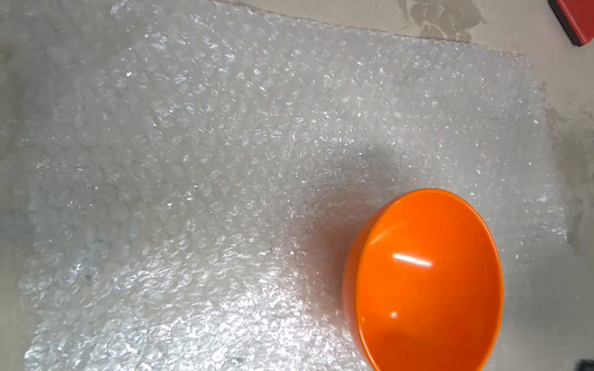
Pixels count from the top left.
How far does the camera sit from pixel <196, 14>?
20.5 cm.
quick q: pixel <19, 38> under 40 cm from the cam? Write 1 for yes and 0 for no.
1
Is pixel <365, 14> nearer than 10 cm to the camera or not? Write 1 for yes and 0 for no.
0
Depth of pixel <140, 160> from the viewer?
18.8 cm.
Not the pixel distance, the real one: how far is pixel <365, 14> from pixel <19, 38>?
20.1 cm.
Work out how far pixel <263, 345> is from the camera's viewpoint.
20.4 cm.
